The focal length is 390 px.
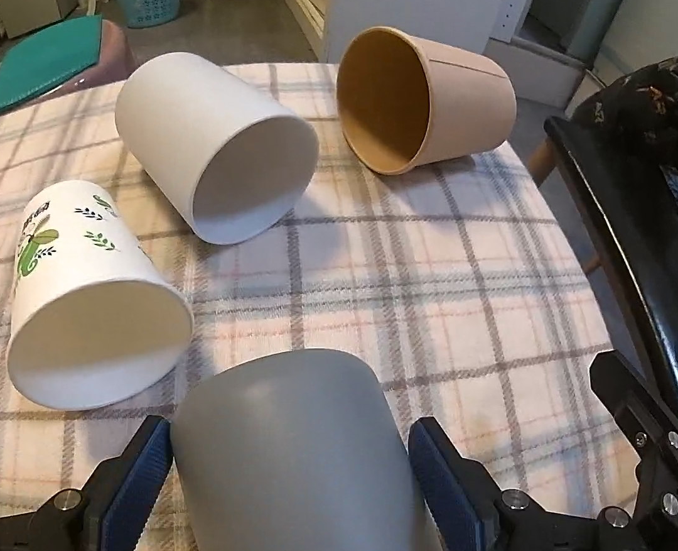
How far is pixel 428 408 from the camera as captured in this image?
0.160m

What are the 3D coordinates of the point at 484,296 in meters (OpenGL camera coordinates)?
(0.078, -0.009, -0.198)

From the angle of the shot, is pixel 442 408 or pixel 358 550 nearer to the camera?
pixel 358 550

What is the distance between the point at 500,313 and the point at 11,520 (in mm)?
218

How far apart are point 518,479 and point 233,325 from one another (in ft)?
0.497

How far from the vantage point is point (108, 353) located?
119 mm

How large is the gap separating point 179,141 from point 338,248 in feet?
0.309

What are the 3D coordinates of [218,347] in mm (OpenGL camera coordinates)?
(-52, -31, -160)

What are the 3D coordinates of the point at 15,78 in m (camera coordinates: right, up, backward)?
(-0.439, 0.306, -0.351)

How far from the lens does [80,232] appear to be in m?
0.111

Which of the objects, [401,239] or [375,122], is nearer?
[401,239]

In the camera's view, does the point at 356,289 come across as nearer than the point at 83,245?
No

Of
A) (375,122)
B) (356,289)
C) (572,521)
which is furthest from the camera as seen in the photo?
(375,122)

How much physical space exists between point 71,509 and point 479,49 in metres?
1.625

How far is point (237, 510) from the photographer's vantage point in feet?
0.257

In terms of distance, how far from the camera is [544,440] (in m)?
0.160

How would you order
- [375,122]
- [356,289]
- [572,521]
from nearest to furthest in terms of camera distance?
[572,521]
[356,289]
[375,122]

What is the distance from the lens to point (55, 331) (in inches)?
3.70

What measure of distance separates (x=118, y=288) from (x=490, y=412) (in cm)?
16.2

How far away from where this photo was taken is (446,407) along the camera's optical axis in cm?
16.2

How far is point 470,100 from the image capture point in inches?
7.46

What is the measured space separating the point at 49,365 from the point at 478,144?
0.812ft

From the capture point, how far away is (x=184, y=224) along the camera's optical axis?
19.2 cm
